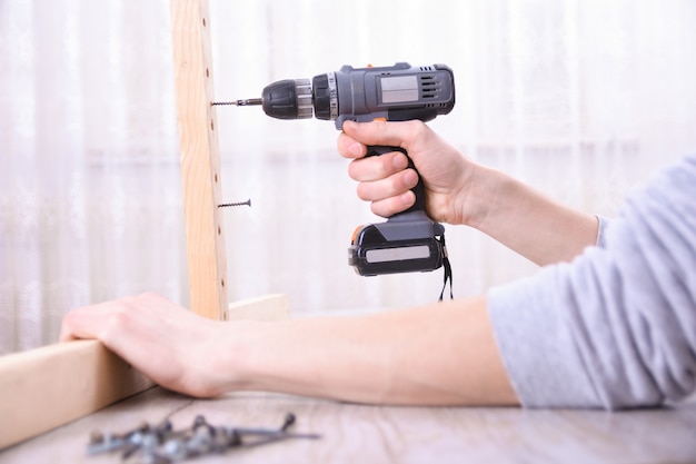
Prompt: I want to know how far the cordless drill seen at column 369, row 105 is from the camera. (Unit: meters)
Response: Roughly 1.019 meters

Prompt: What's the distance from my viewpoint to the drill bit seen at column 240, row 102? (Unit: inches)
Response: Roughly 41.1 inches

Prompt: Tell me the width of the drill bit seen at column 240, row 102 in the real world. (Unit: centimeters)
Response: Roughly 0.5 centimeters

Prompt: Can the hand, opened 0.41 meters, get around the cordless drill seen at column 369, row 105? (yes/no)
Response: Yes

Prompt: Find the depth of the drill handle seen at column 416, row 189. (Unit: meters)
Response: Roughly 1.042 meters

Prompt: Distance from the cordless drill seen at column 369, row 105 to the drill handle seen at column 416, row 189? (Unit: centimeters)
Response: Roughly 9.7 centimeters

